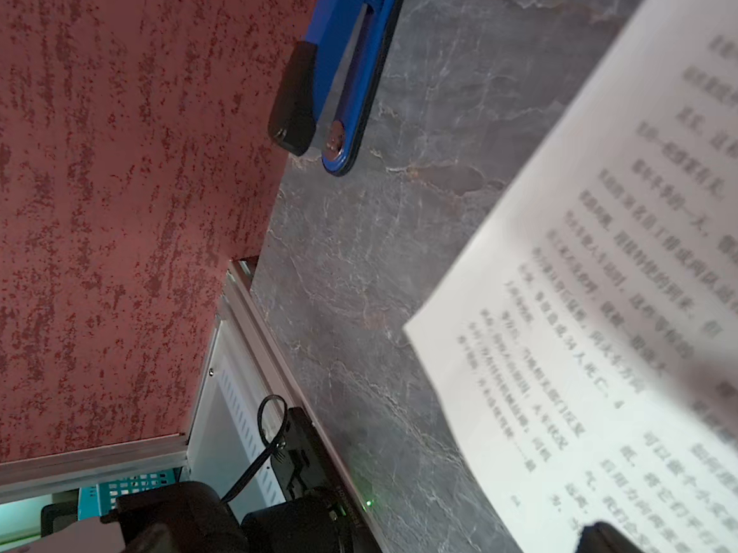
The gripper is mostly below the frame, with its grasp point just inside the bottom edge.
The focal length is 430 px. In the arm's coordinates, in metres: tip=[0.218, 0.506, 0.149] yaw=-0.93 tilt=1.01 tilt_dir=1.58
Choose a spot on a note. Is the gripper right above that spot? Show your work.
Note: at (699, 336)
Going straight down, the gripper lands at: (630, 454)
Error right in the image ≈ 0.025 m
Error up in the image ≈ 0.045 m
Image right, in the arm's axes = (cos(yaw), sin(yaw)) = (cos(-0.93), sin(-0.93)) = (0.598, -0.802)
Image up, in the arm's axes = (-sin(yaw), cos(yaw)) = (0.802, 0.598)
Move = error right × image right + error up × image up = 0.025 × (0.598, -0.802) + 0.045 × (0.802, 0.598) = (0.051, 0.007) m
Target = tip + move = (0.218, 0.506) + (0.051, 0.007) = (0.269, 0.513) m
Distance to move = √(0.051² + 0.007²) = 0.051 m
Lined up (within 0.02 m)? 0.051 ≥ 0.02, so no
